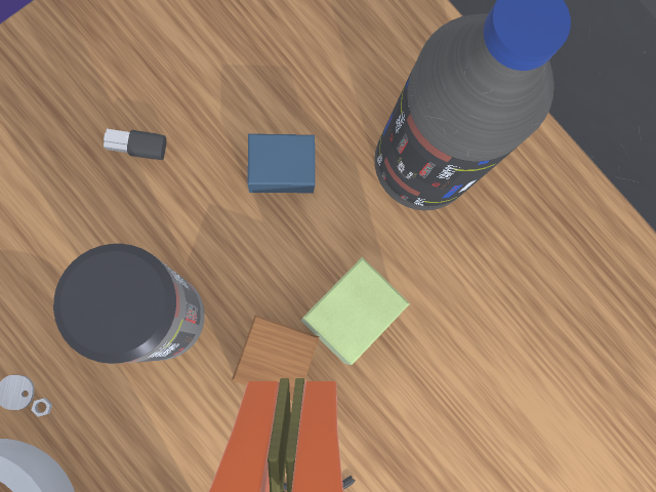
how far forward along the approach axis is the plug located at (136, 144) relative to the finger tips
Reply in plain English.

About 0.330 m, forward only.

Camera view: the plug located at (136, 144) left or right of the gripper? Reply in plain English.

From what I can see, left.

Measured only along the gripper's pointing direction, how far away from the fingertips is the block located at (281, 163)? Reply in plain English.

0.320 m more.

How far is the can located at (126, 306) from the end effector fingertips? Reply in plain English.

0.210 m.

How much should the hand move in the plane at right angles to the fingers to point right at the nut located at (36, 407)? Reply in plain English.

0.177 m to the left and 0.194 m down.

